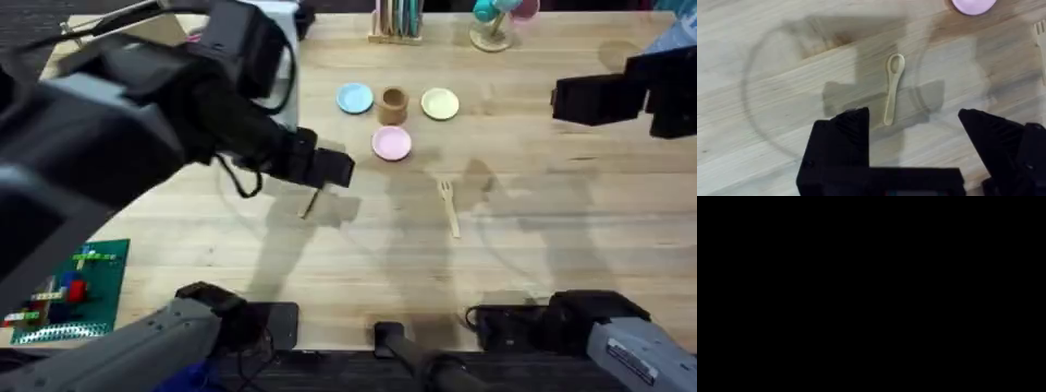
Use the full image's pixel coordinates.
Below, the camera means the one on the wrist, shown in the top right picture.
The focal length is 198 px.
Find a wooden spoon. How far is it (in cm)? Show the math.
Pixel: (893, 87)
Edges: (893, 122), (896, 53)
Apparent size = sqrt((896 - 893)**2 + (122 - 53)**2) = 69 px
Actual size ~ 10.6 cm
Depth = focal length * actual size / apparent size = 198 * 10.6 / 69 = 30.4 cm
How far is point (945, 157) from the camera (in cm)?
35.0
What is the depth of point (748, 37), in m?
0.26
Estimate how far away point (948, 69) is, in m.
0.31
